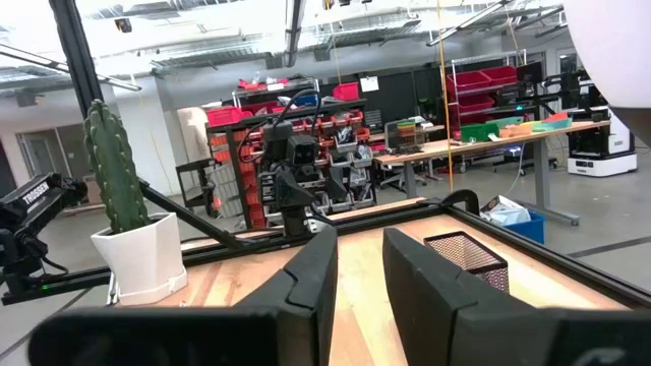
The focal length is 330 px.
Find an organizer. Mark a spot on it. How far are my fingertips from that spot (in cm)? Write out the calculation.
Where the fingertips would meet: pixel (358, 240), depth: about 10.9 cm
Organizer: pixel (458, 247), depth: about 40.4 cm
Ahead = object depth - fingertip depth = 40.4 - 10.9 = 29.5 cm
Right of the fingertips: about 15.1 cm
Down from the fingertips: about 5.9 cm
Straight-line distance = sqrt(ahead^2 + right^2 + down^2) = sqrt(29.5^2 + 15.1^2 + 5.9^2) = 33.7 cm
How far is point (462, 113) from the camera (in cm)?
440.8
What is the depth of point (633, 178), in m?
3.320
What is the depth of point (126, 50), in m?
4.491
